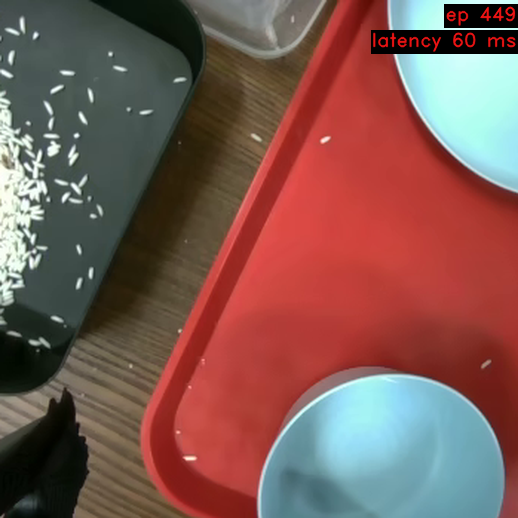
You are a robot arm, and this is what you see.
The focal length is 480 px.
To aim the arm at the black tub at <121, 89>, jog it 9.3 cm to the left and 4.8 cm up.
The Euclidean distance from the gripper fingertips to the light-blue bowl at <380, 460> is 19.5 cm.
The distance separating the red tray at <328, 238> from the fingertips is 16.8 cm.
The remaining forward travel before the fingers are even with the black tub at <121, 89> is 17.7 cm.
